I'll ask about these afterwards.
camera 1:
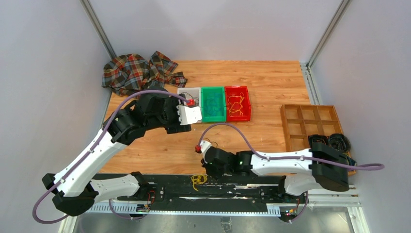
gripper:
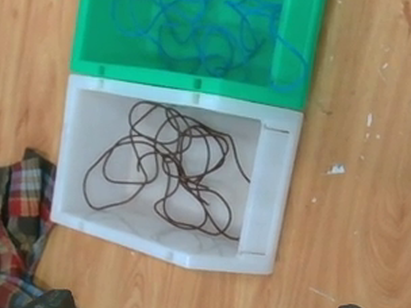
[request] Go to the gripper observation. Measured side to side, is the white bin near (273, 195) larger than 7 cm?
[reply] yep
